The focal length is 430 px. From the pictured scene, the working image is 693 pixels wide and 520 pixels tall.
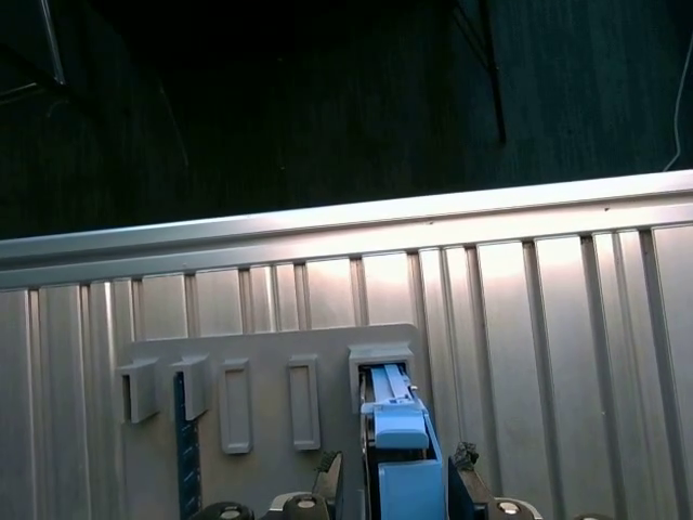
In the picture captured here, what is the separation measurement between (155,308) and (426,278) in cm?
18.8

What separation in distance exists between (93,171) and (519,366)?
1.165 m

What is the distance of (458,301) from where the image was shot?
29.2 centimetres

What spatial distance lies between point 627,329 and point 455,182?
79.2 centimetres

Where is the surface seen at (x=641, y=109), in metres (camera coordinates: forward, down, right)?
(1.029, -0.376, 0.717)

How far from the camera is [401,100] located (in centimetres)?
105.7

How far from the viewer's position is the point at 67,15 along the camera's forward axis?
110.2cm

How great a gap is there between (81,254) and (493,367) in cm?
29.5

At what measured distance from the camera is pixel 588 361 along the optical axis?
0.289m

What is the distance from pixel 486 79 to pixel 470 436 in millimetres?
988

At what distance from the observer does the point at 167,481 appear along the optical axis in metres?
0.286

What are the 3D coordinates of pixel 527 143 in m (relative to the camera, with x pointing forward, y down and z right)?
(1.035, -0.294, 0.440)

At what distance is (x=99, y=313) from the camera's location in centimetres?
29.6

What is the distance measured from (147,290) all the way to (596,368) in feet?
1.023

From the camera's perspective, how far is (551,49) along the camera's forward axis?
3.453ft

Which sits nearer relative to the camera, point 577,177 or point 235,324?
point 235,324

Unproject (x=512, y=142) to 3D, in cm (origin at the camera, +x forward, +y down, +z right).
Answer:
(103.7, -29.7, 40.4)

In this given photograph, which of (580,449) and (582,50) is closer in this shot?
(580,449)

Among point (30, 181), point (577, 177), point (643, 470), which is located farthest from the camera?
point (30, 181)

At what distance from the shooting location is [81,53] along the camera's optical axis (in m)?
1.107

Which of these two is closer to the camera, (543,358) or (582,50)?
(543,358)

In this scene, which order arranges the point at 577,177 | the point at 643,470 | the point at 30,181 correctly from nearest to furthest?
the point at 643,470, the point at 577,177, the point at 30,181

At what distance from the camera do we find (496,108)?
1.045 m
